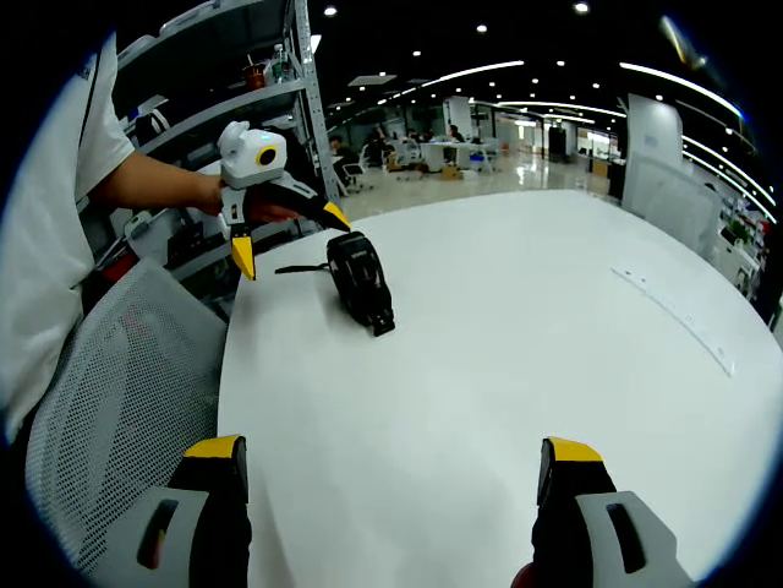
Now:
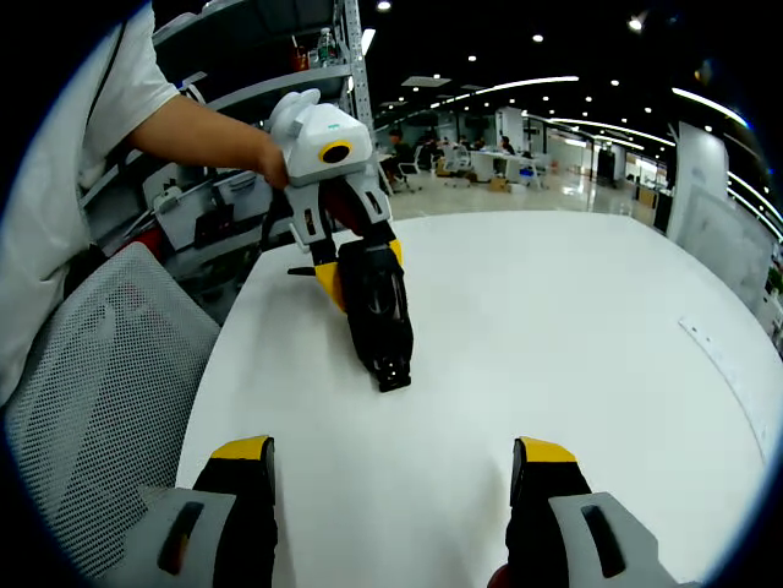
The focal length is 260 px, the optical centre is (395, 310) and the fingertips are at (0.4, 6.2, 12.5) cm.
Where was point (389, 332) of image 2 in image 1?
[373, 296]
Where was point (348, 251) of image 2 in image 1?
[338, 245]
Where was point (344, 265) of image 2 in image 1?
[331, 254]
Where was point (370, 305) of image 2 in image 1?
[356, 277]
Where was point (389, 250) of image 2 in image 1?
[365, 239]
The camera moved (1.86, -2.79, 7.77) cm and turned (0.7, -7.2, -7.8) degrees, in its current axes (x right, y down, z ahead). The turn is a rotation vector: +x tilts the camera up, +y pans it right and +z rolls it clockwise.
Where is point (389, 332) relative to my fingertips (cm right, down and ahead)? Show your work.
Same point in image 1: (373, 296)
Lens distortion: small
Without the rotation = (373, 296) rotated by (-0.7, 7.2, 7.8) degrees = (408, 299)
Parallax in y = 299 - 332 = -33 px
Pixels from centre = 299 - 310 = -11 px
Depth = (focal length * move down - pixels from centre * move ahead) / parallax = (260 * (-2.79) - (-11) * 7.77) / (-33) = (-725.4 - (-85.47)) / (-33) = -639.93 / (-33) = 19.4 cm
Right of the camera = (x - centre x) * depth / focal length = (389 - 395) * 19.4 / 260 = -0.4 cm
Down from the camera = (y - centre y) * depth / focal length = (332 - 310) * 19.4 / 260 = 1.6 cm
From the fingertips = (right, down, depth) - fingertips = (-0.4, 1.6, 19.4) - (0.4, 6.2, 12.5) = (-0.8, -4.6, 6.9) cm
Would closing now pinch that exact spot? no
